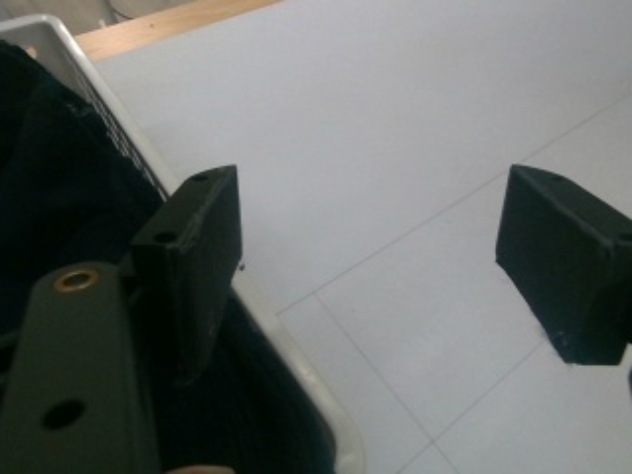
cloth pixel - (14,198)
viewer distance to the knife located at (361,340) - Not found.
